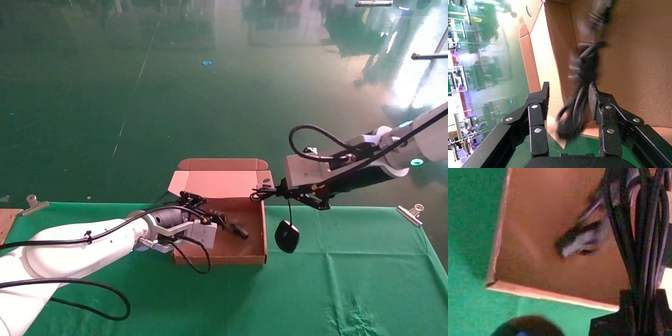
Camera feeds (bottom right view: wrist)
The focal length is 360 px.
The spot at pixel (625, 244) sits 14.3 centimetres from the camera.
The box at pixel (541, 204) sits 42.7 centimetres from the camera.
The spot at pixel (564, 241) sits 42.7 centimetres from the camera.
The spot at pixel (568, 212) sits 43.7 centimetres from the camera.
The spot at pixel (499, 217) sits 39.5 centimetres from the camera.
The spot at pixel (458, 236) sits 39.3 centimetres from the camera.
